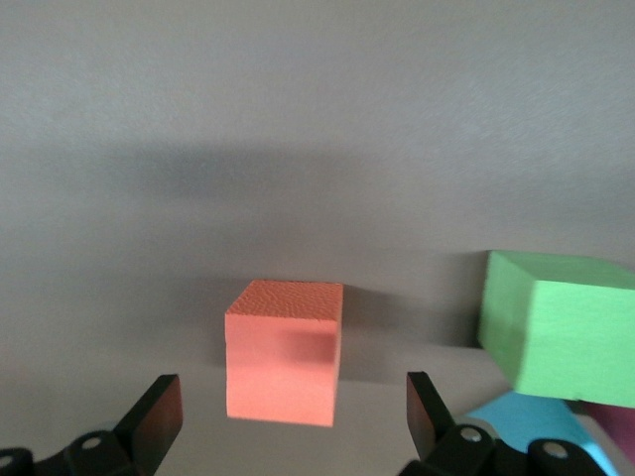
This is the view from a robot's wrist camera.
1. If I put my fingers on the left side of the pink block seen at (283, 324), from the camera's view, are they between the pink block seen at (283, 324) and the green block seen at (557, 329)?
no
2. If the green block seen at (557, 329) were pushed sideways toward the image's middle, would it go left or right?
left
